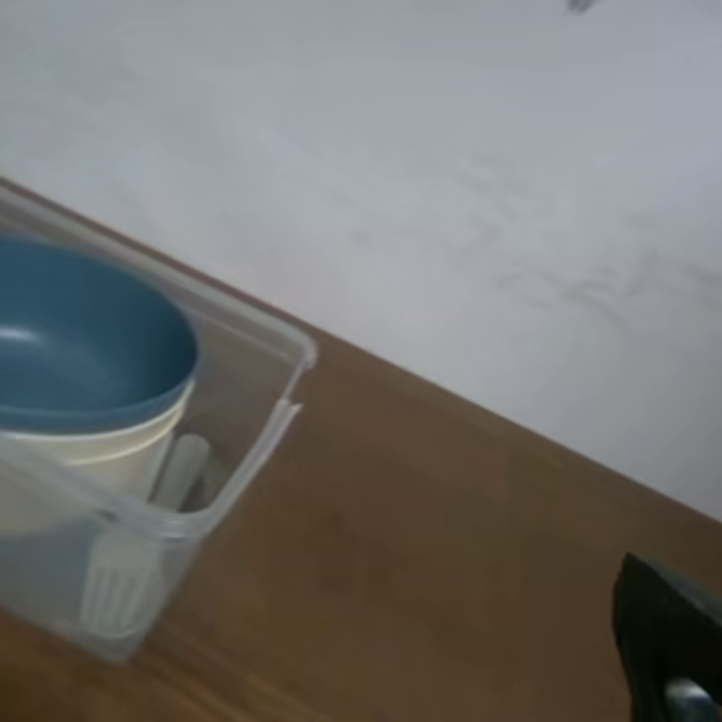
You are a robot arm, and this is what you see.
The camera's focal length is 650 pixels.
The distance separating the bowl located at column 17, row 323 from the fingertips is 0.319 m.
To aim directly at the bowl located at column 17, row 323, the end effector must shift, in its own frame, down.
